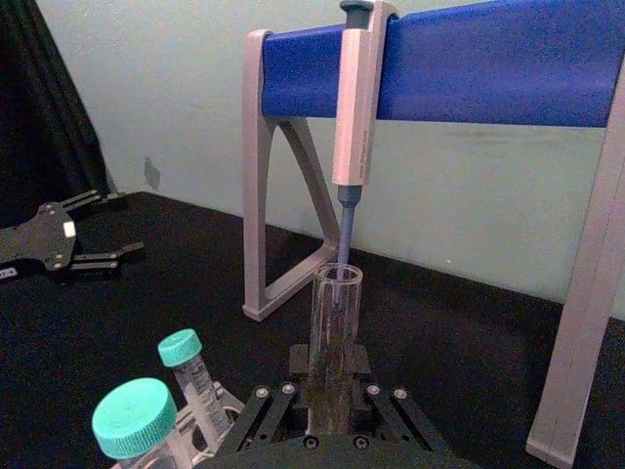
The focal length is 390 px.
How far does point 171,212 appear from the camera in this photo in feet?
2.38

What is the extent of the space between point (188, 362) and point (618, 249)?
23.6 cm

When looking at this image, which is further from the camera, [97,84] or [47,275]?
[97,84]

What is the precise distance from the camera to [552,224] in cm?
35.8

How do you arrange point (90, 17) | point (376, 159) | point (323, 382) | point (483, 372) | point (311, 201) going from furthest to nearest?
point (90, 17) > point (311, 201) > point (376, 159) > point (483, 372) > point (323, 382)

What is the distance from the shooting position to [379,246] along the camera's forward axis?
0.50m

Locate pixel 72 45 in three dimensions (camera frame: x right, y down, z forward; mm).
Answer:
(-482, -385, 774)

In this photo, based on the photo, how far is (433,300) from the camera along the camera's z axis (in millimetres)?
406

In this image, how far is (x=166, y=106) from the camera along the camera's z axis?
2.202 feet

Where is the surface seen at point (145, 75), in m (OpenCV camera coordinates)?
(-0.289, -0.279, 0.669)

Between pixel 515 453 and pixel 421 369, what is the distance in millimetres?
90

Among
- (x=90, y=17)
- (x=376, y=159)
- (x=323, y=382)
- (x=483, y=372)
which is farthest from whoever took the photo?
(x=90, y=17)

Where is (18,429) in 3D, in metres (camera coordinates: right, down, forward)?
(-0.246, 0.164, 0.322)

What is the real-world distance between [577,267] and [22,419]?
0.44m

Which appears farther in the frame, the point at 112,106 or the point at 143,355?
the point at 112,106

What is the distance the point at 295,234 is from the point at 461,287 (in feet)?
0.84

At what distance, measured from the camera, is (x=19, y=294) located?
514 millimetres

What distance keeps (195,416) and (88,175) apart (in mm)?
876

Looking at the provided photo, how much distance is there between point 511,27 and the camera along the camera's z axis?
0.21 m

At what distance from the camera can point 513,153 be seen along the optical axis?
0.35m

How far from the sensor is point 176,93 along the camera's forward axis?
63.7 cm

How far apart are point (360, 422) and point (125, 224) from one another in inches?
26.64

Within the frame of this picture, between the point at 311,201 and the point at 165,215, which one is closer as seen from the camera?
the point at 311,201
